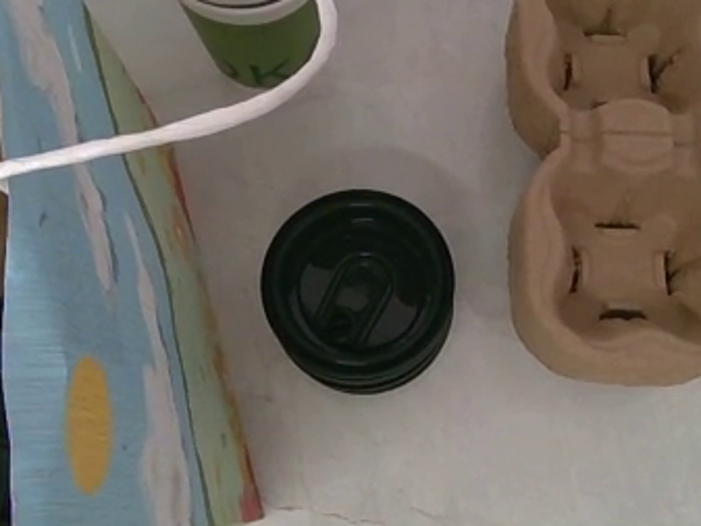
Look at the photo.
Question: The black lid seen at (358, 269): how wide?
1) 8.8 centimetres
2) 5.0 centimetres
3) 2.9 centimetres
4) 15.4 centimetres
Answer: 1

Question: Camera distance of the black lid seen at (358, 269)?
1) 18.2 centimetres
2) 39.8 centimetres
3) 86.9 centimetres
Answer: 2

